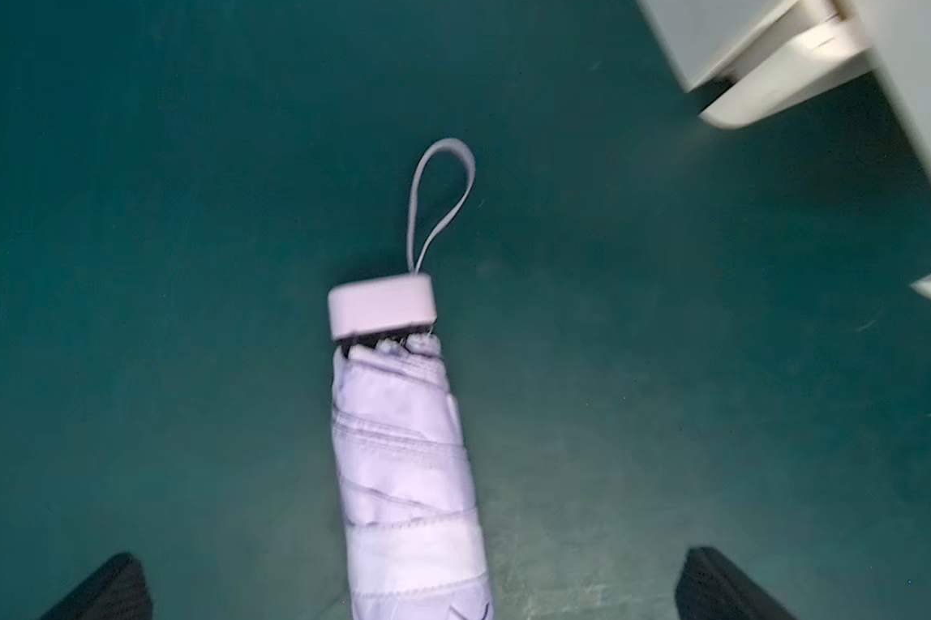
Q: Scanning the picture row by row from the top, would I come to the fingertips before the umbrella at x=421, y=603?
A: yes
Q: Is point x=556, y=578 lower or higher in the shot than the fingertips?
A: lower
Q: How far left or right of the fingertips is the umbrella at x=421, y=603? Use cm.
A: right by 0.3
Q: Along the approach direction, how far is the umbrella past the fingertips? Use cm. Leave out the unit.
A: 8.8
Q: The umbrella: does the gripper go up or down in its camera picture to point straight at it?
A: down
